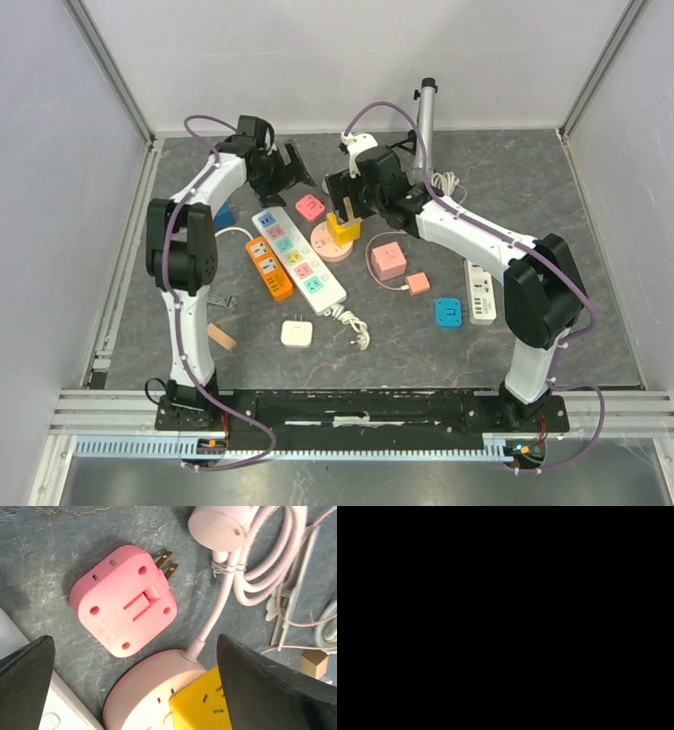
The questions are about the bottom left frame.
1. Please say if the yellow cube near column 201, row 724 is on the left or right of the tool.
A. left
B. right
B.
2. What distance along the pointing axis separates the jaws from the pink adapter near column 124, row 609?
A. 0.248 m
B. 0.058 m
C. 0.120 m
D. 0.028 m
D.
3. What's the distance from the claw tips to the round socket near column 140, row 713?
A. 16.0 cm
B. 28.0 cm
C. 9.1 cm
C.
